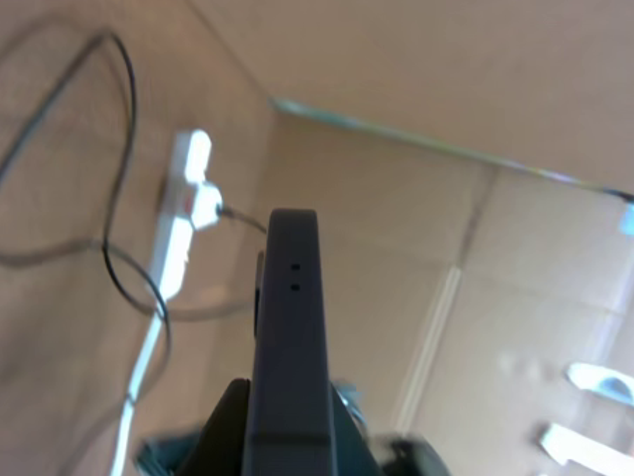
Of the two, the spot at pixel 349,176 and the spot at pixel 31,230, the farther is the spot at pixel 349,176.
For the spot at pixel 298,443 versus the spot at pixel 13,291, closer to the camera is the spot at pixel 298,443.
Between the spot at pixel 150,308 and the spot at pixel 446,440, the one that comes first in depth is the spot at pixel 150,308.
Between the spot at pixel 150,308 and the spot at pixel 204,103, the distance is 276 mm.
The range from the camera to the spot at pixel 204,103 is 576 mm.
